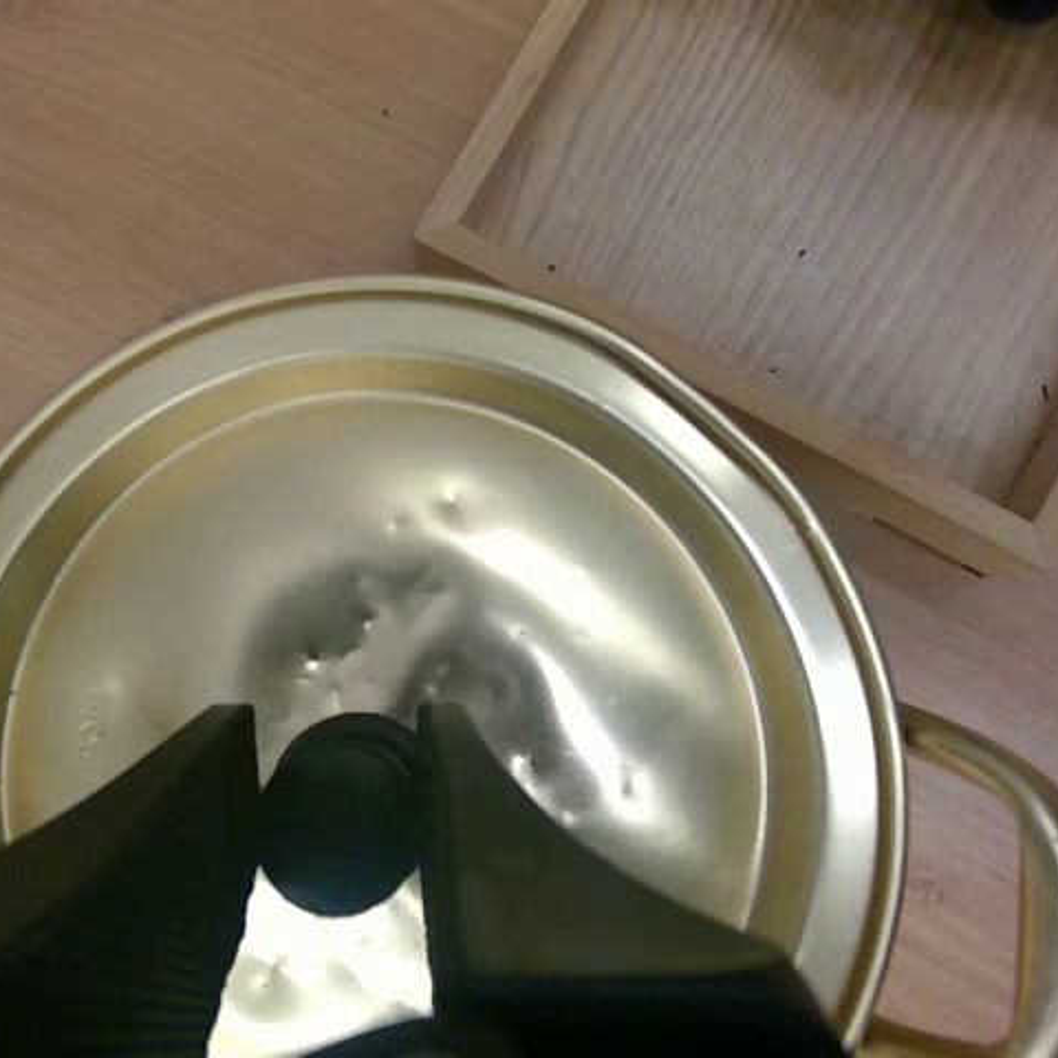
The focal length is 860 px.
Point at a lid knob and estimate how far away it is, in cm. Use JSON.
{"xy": [342, 834], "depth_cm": 11.9}
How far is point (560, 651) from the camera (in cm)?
14.2
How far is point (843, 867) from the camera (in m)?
0.134
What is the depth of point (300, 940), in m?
0.137
